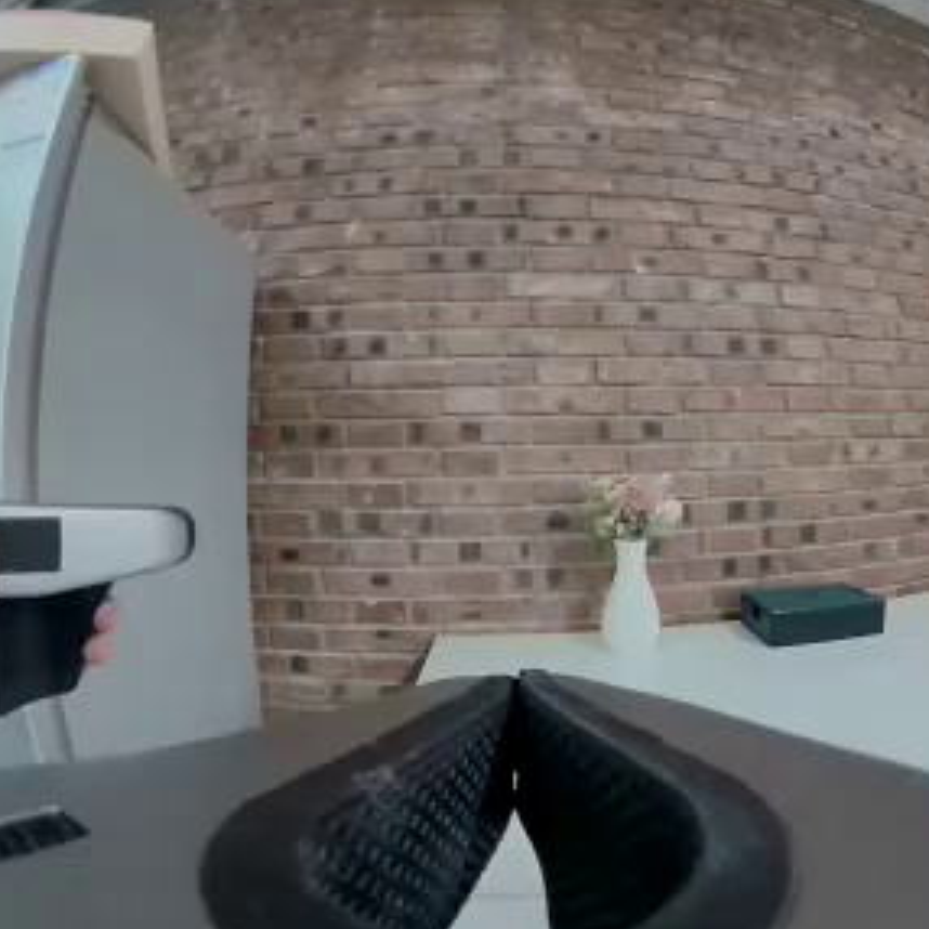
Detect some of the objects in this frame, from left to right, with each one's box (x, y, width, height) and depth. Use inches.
- pink flower bouquet: [588, 477, 97, 65], 33.5 in
- white flower vase: [601, 539, 58, 117], 32.7 in
- dark green box: [741, 585, 146, 61], 31.4 in

